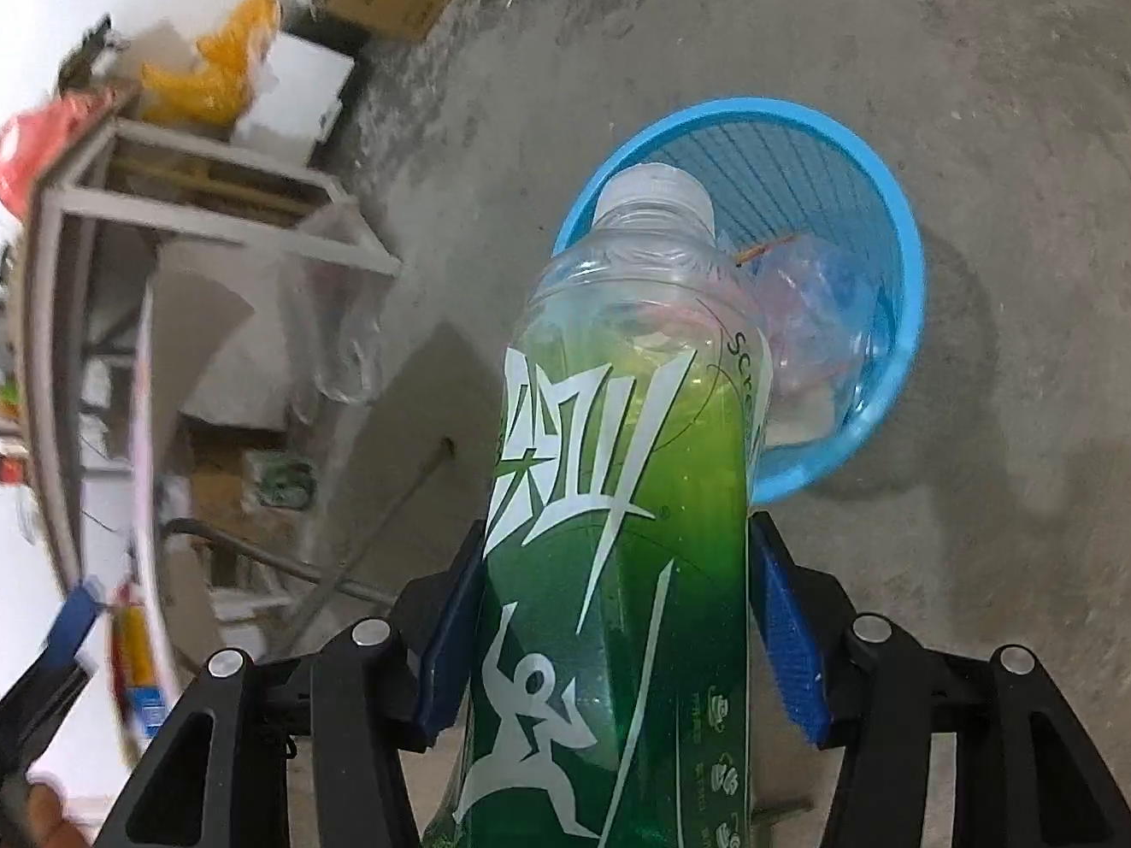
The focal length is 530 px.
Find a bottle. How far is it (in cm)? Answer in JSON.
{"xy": [592, 817], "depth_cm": 5.9}
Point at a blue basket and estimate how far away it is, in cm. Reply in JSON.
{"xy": [782, 169], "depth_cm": 31.4}
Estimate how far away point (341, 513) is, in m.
1.009
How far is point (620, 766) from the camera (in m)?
0.064
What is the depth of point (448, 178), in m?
0.840
